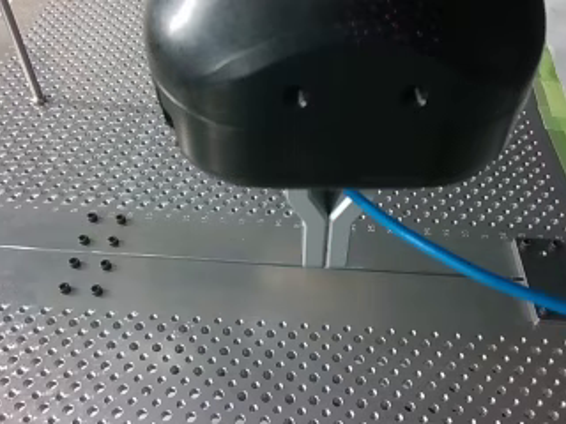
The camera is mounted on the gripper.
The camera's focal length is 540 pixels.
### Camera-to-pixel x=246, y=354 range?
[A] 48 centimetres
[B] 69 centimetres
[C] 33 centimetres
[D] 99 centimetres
[A]

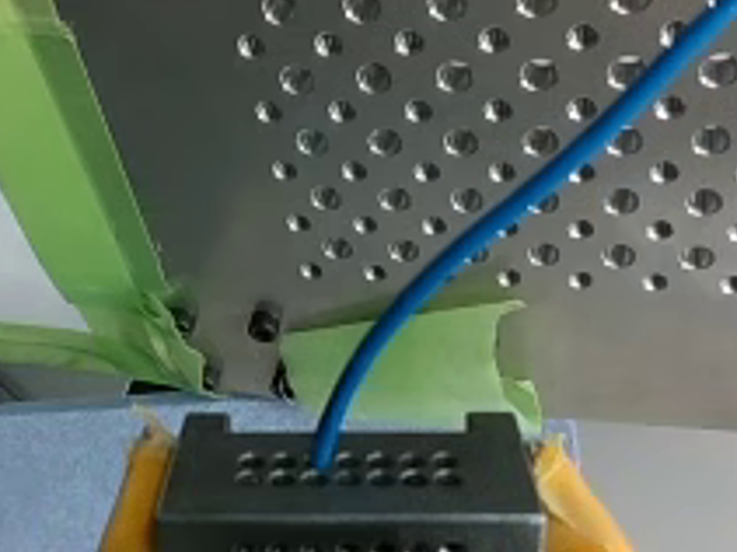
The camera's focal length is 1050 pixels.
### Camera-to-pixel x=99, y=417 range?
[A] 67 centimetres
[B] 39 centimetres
[B]

